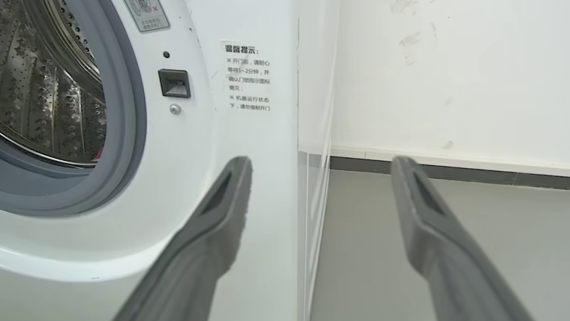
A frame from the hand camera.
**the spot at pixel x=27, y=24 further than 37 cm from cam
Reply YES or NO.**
YES

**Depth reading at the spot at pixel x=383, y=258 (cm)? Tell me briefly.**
Looks like 74.5 cm.

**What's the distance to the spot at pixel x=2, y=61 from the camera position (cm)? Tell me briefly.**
That's 63.6 cm.

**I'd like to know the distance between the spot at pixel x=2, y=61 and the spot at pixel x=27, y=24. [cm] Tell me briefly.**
9.0 cm or so.

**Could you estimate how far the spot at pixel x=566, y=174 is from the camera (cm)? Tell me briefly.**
Roughly 85.4 cm from the viewpoint.

